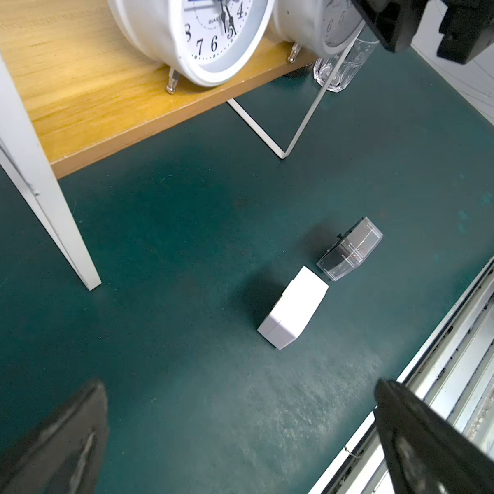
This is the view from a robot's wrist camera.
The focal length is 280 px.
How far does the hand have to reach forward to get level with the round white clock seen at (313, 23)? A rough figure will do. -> 7 in
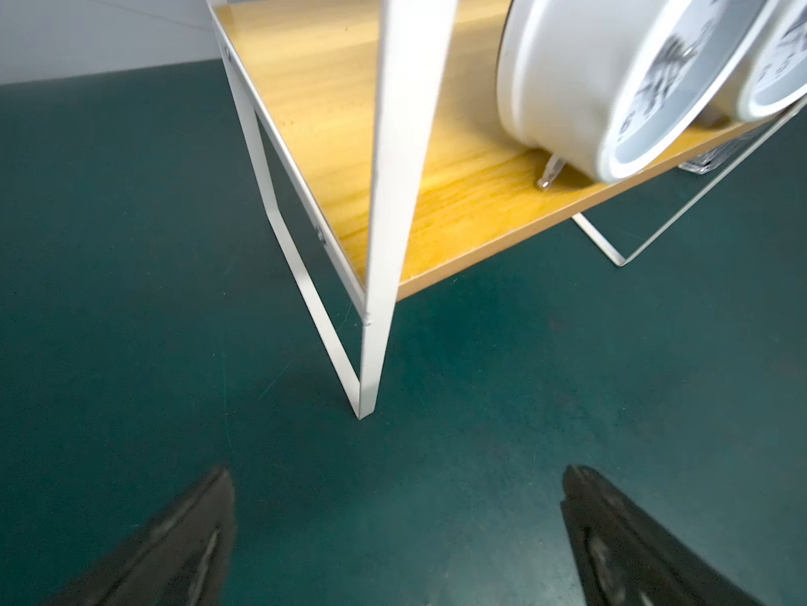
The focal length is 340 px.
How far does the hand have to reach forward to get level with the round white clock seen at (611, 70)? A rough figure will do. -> 2 in
